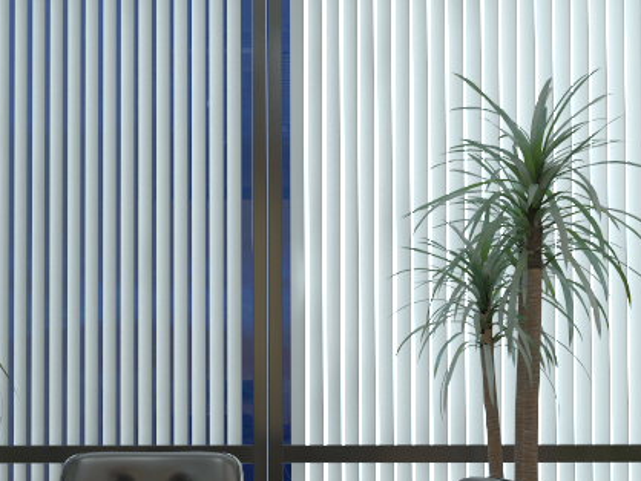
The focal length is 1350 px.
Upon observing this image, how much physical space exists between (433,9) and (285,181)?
1.04 metres

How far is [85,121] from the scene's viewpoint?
6.24 meters

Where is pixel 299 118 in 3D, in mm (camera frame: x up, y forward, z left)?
(556, 6212, 96)

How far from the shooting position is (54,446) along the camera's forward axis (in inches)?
236

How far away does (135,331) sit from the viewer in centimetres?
618

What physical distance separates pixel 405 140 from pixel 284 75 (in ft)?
2.09

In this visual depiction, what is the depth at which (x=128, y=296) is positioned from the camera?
614 cm

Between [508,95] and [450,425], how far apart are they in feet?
5.03

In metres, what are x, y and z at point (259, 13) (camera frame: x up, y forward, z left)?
(1.03, 6.14, 0.28)

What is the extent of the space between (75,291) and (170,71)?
1110mm

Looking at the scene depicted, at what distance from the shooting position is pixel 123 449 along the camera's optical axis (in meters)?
6.01

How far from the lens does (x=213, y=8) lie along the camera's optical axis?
6250mm

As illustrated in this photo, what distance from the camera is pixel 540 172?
5.31m

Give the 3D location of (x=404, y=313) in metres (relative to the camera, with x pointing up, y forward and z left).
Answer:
(-0.33, 6.17, -0.38)

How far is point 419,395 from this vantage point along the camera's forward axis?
6.16m

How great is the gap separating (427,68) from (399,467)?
72.0 inches

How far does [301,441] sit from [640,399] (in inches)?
61.0

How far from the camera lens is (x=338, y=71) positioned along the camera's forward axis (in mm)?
6222
